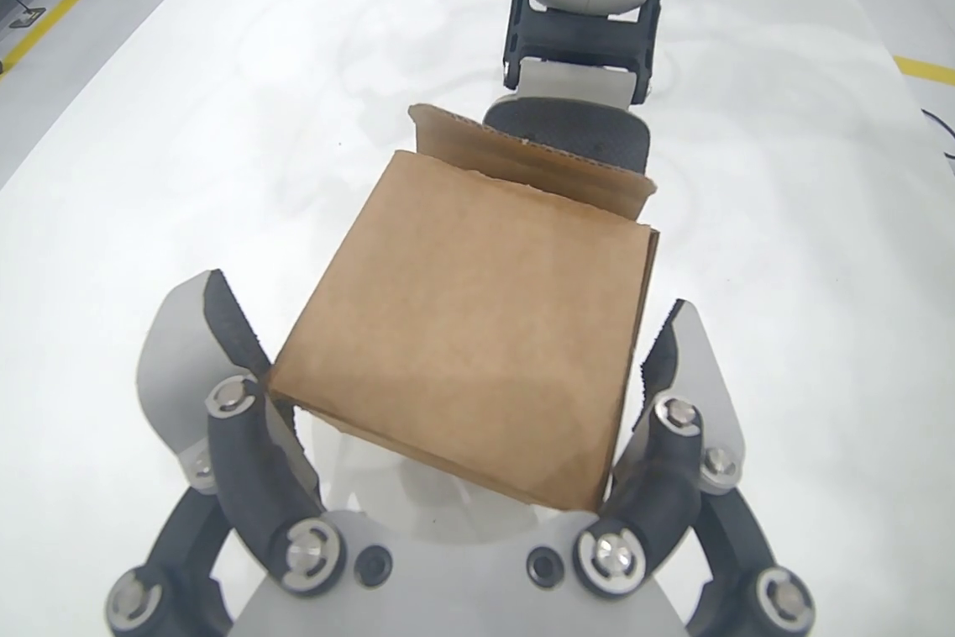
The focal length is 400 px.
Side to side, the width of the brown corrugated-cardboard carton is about 3.2 inches.
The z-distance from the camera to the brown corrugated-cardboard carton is 3.9 inches.
